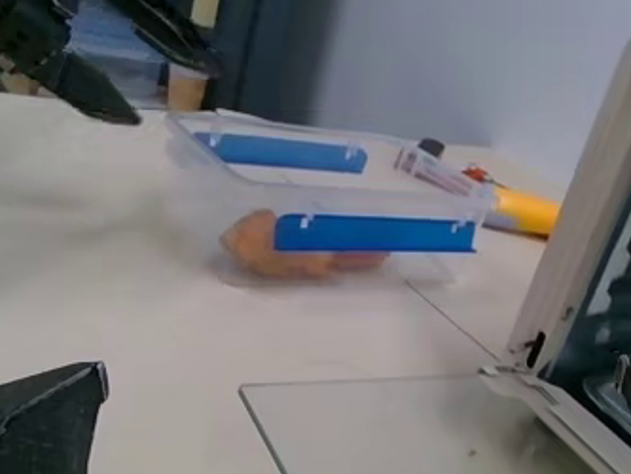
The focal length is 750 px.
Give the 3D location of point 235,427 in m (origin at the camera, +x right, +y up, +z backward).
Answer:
(-0.033, -0.080, -0.309)

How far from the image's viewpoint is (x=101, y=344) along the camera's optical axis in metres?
0.35

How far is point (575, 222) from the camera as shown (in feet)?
1.04

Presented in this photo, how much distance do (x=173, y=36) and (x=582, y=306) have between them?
26.1 centimetres

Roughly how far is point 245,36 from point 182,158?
0.69 m

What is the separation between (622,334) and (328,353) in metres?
0.14

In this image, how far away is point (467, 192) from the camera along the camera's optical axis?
0.53 m

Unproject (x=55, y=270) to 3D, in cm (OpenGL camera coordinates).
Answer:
(-14.1, -1.9, -40.9)

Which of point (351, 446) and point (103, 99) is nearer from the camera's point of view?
point (351, 446)

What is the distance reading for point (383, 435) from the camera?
32.3 centimetres

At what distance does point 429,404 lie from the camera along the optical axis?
0.35m

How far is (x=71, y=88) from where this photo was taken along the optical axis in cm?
40.5

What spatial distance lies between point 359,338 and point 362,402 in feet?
0.22

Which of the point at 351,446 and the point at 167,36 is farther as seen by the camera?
the point at 167,36

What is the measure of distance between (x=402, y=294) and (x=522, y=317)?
14.7 cm

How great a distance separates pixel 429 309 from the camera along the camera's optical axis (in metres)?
0.47

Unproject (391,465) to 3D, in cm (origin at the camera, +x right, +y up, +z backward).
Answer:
(3.2, -9.5, -30.3)

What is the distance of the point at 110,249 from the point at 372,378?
18.0 centimetres

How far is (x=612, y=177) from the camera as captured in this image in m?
0.30

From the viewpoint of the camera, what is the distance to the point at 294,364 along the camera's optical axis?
1.205 ft
